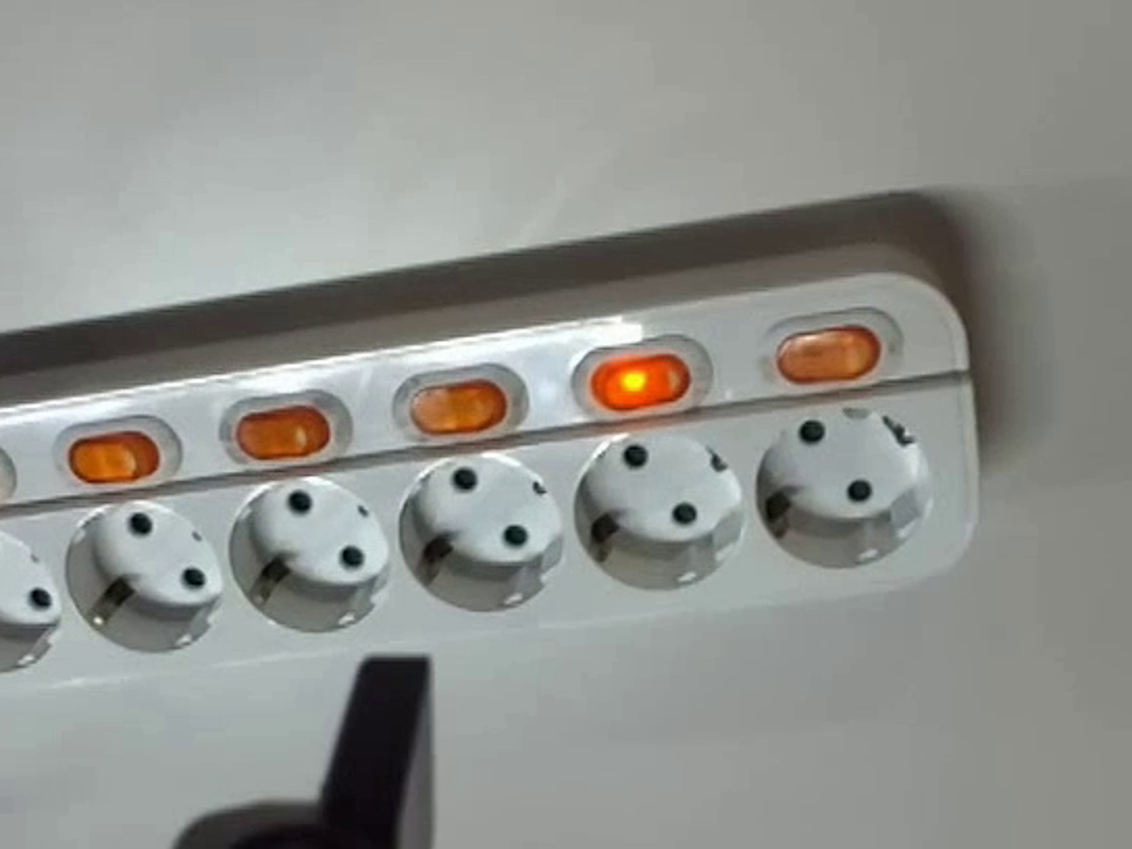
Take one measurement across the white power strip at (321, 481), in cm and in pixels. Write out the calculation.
True span ≈ 7.8 cm
Edges: (303, 331), (343, 651)
Span in the image = √((343 − 303)² + (651 − 331)²) = 322 px
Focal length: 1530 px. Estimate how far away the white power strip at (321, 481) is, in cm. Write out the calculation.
Depth = focal length × true span / span in the image = 1530 × 7.8 / 322 = 37.1 cm
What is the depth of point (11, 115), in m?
0.359
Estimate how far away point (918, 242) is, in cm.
35.7
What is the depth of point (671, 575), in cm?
36.3
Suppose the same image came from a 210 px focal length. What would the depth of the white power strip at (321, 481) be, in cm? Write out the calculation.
Depth = focal length × true span / span in the image = 210 × 7.8 / 322 = 5.1 cm
